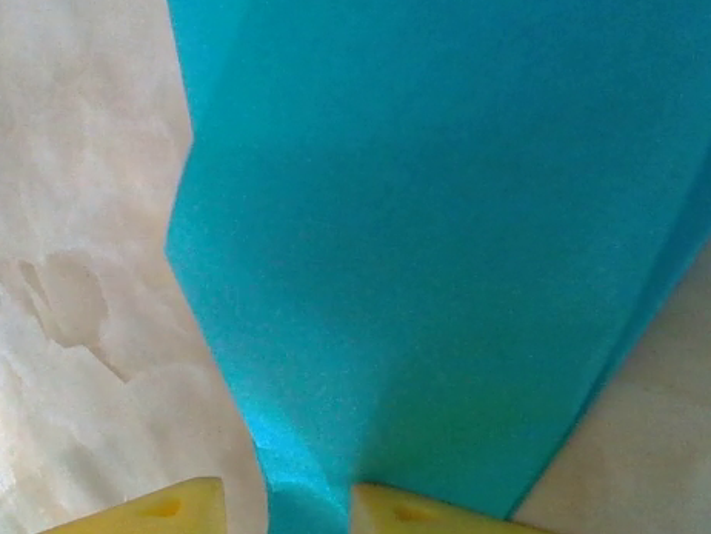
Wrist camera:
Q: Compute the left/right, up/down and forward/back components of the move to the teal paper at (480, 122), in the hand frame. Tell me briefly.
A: Looks like 0.017m to the right, 0.060m up and 0.008m back.
